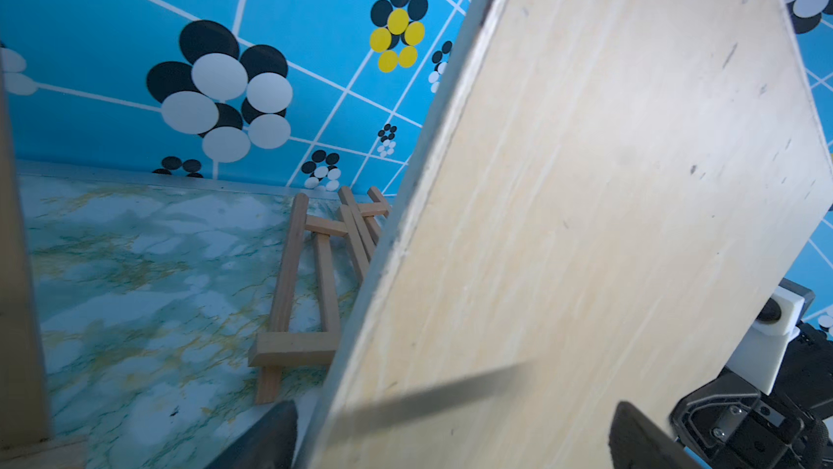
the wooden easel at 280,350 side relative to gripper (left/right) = left
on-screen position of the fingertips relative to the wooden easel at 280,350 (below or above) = below
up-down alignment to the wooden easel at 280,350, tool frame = down: 15.3 cm
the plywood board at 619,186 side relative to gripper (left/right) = right
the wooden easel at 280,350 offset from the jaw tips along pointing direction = 17.7 cm
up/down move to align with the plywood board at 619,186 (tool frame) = up: 5.3 cm
